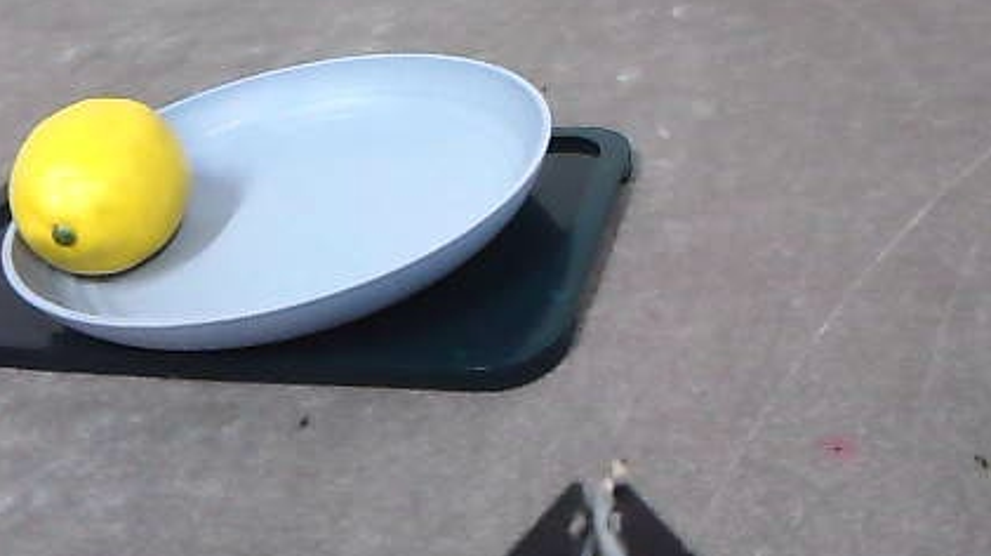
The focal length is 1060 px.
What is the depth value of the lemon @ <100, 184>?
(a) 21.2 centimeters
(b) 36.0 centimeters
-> (b) 36.0 centimeters
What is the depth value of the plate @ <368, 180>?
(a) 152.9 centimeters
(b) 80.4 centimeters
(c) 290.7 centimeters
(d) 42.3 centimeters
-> (d) 42.3 centimeters
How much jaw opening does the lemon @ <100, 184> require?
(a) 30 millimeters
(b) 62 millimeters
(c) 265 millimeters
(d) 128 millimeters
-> (b) 62 millimeters
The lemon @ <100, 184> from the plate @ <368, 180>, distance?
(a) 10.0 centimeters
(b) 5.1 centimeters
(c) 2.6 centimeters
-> (a) 10.0 centimeters
